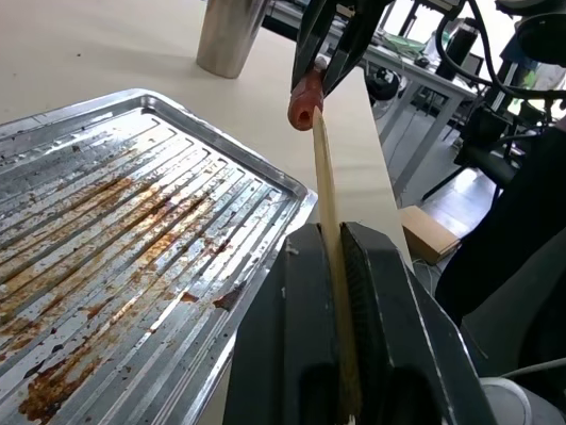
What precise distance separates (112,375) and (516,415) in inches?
13.44

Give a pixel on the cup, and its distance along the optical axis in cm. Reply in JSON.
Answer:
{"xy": [232, 25], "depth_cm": 43.0}

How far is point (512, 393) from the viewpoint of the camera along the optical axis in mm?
358

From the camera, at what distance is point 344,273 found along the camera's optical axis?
0.081m

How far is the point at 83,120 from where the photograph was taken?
25.0 cm

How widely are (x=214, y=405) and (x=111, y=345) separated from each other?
0.043 meters

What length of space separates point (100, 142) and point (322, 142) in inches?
6.33

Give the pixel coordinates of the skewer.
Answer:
(328, 230)

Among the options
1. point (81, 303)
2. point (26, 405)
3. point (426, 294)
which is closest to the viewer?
point (426, 294)

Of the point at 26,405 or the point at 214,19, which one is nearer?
the point at 26,405

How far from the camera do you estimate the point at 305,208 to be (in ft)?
0.877

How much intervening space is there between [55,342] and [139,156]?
134 mm

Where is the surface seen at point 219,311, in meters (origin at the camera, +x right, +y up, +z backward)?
(-0.027, -0.042, -0.179)

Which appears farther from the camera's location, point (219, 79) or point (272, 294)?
point (219, 79)

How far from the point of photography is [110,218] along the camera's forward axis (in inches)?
7.97

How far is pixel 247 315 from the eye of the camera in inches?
2.70

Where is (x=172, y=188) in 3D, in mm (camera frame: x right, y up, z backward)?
(-64, 14, -242)

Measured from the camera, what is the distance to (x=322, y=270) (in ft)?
0.237

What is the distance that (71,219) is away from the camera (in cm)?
19.2
